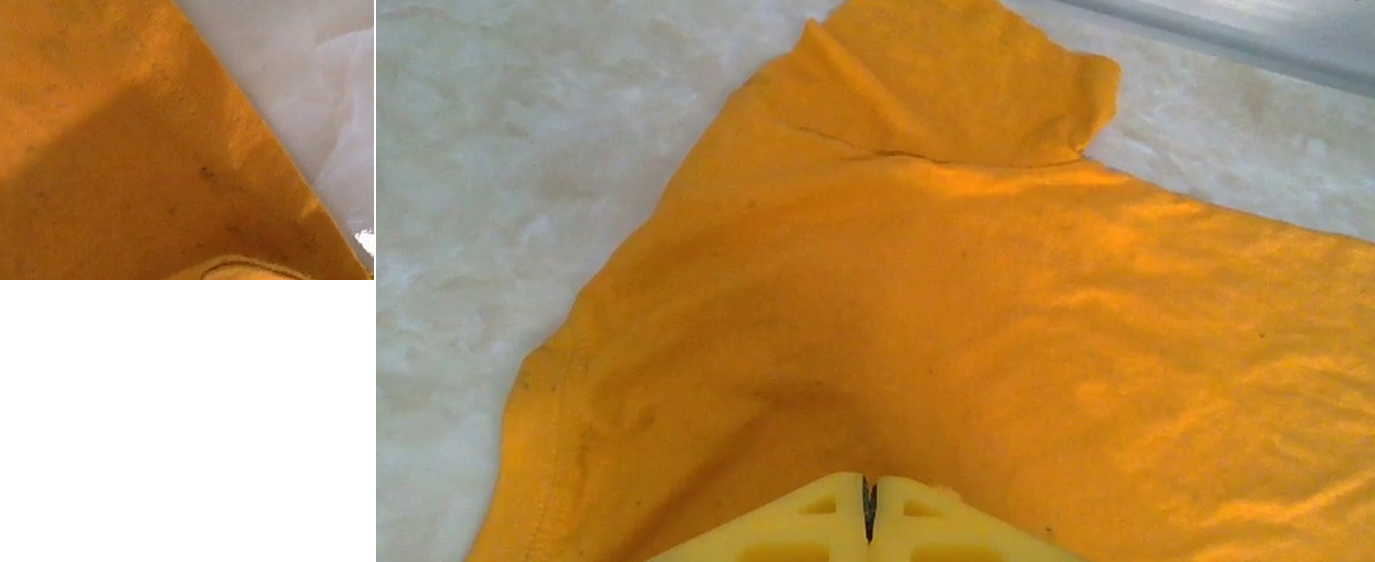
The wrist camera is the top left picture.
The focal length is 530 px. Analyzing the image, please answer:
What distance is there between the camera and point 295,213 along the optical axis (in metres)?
0.14

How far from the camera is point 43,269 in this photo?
0.16 m

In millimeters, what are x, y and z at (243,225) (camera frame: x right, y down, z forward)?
(15, 24, 145)

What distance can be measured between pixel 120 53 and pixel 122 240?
5.4 centimetres

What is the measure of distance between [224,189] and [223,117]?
0.066 feet

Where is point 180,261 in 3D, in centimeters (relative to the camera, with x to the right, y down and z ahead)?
(-0.2, 3.5, 15.1)

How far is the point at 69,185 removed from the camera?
0.486 feet

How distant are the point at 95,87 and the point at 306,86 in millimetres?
54

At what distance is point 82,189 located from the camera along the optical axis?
0.15 metres

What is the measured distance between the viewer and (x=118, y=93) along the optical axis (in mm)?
137

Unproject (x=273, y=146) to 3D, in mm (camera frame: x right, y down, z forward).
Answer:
(22, 2, 137)

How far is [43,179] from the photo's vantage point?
5.85 inches

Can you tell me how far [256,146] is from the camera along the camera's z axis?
0.450 feet

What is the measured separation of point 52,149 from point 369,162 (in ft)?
0.28

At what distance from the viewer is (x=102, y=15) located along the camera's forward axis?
0.428ft

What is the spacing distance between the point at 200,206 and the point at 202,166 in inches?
0.47

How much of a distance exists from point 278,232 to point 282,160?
0.068 ft

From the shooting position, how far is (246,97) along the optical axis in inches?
5.32
